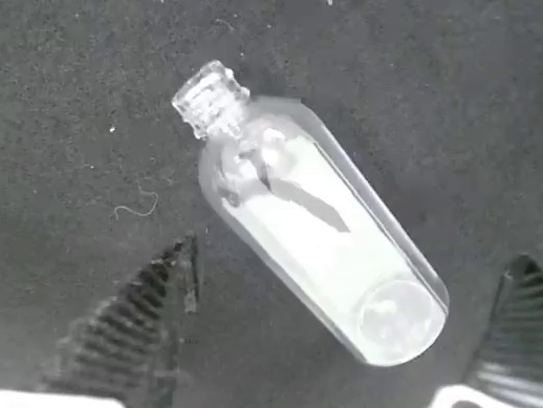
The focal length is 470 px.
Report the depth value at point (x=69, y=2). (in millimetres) About 136 millimetres.
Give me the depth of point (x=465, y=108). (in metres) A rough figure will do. About 0.17 metres.
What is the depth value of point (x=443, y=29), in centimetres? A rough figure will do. About 15 centimetres.
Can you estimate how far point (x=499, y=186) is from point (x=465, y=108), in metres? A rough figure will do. About 0.04 metres.
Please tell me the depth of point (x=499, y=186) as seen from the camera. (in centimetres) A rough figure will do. About 18 centimetres.
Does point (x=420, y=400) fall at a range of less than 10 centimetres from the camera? No.
